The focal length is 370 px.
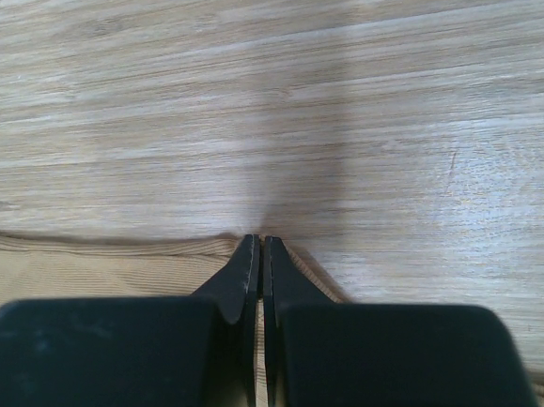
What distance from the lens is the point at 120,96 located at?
149 millimetres

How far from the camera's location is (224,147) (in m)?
0.147

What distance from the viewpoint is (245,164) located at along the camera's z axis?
0.482 ft

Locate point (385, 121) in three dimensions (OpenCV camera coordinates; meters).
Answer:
(0.040, -0.029, 0.128)

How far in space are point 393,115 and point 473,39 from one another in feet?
0.106

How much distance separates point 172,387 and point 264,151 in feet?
0.389

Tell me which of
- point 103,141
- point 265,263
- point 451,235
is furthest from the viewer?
point 103,141

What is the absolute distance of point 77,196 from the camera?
0.174 m

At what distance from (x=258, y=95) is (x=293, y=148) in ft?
0.078

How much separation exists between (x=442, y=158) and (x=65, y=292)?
0.198 m

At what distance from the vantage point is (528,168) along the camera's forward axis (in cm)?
12.3

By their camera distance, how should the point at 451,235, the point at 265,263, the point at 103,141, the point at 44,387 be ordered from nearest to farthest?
the point at 44,387
the point at 265,263
the point at 451,235
the point at 103,141

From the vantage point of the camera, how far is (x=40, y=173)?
0.174 metres

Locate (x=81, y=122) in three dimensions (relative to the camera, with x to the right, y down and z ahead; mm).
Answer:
(-83, -36, 158)

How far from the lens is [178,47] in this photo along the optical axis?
136 mm

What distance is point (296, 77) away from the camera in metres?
0.130

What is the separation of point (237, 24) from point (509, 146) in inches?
4.02

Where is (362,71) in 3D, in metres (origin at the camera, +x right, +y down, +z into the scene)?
(0.031, -0.045, 0.124)

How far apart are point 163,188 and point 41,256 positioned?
0.089 meters

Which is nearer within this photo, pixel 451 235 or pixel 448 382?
pixel 448 382

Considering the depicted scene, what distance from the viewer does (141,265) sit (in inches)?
7.08

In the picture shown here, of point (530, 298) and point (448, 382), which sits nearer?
point (448, 382)

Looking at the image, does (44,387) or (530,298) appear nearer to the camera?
(44,387)
